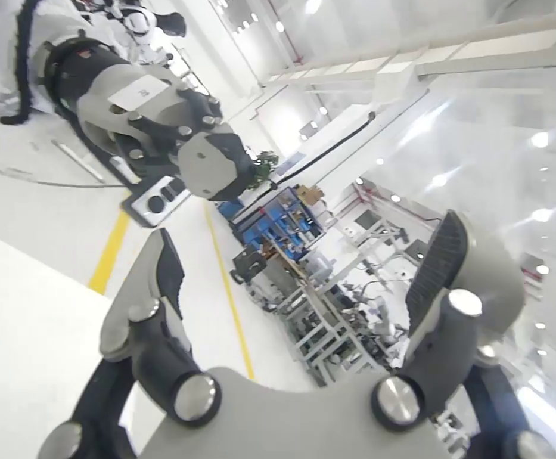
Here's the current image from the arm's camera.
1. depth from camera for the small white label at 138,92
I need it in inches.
~7.8in
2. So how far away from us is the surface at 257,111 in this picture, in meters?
~9.712m
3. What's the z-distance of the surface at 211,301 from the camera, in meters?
~2.761m
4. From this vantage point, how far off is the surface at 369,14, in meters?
~7.005m
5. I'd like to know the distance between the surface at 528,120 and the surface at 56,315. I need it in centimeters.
~844.8cm
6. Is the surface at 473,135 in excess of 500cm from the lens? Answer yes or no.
Yes
